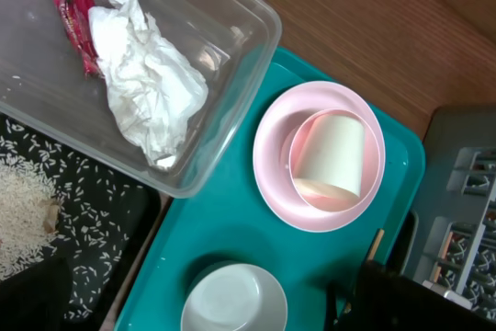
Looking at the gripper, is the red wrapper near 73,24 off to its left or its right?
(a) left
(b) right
a

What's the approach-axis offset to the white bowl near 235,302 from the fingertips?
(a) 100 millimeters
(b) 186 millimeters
b

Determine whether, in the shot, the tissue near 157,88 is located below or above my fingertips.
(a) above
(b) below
a

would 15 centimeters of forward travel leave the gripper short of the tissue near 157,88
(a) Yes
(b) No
a

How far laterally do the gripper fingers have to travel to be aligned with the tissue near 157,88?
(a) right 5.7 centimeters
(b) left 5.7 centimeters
b

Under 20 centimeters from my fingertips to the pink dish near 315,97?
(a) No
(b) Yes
a

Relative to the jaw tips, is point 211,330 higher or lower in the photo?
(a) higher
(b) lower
b

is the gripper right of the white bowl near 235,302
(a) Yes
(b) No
b

